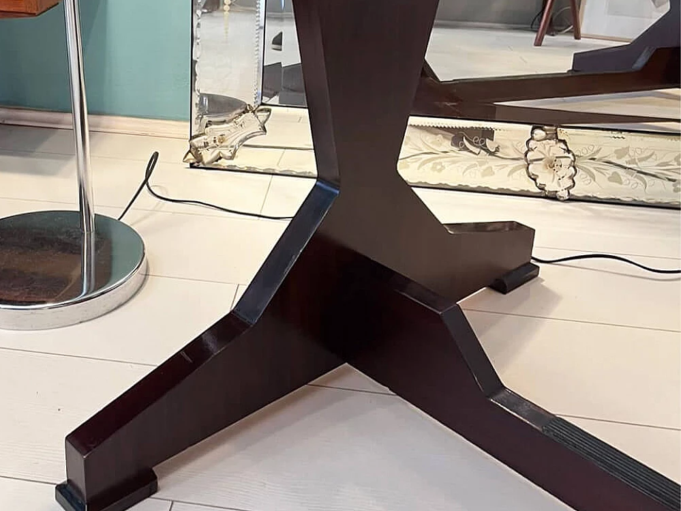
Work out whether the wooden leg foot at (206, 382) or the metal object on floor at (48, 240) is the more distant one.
The metal object on floor
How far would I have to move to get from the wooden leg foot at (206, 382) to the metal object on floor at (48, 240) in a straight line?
0.487 m
